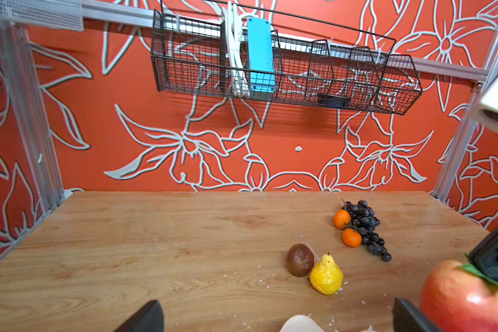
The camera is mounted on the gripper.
Assuming grippers parked at each side edge of the image and the closer one picks things up, will the left gripper pick up the peach? Answer: No.
If a right-to-left scan line sweeps across the photo, does it pass the gripper before or after the peach? Answer: After.
